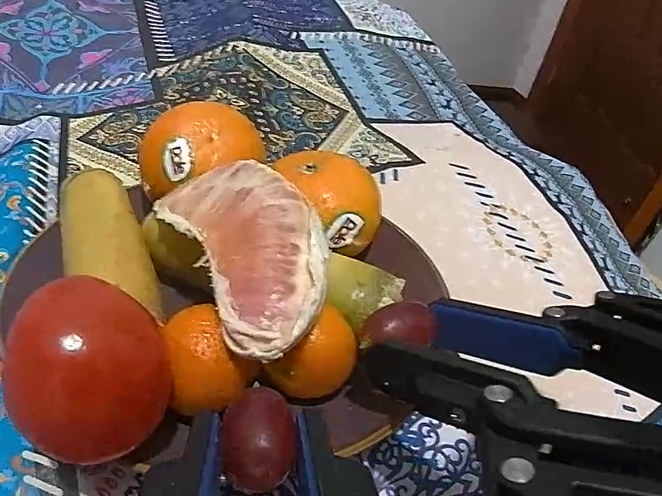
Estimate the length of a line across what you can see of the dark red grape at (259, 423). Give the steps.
Physical span: about 3.0 cm
Endpoints: (259, 385), (259, 494)
Span in the image = 494 - 385 = 109 px
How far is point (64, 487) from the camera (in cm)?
14.3
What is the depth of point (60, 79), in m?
0.339
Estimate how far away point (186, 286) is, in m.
0.203
